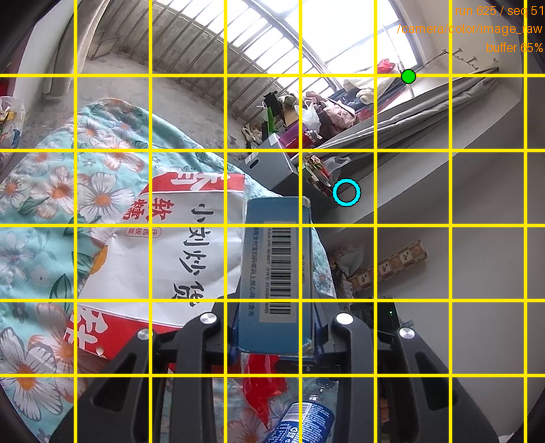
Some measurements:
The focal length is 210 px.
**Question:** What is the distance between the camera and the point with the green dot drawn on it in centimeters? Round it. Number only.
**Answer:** 138

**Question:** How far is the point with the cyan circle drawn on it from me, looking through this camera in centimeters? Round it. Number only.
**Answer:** 149

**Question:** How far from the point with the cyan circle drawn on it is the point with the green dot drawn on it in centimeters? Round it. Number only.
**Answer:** 155

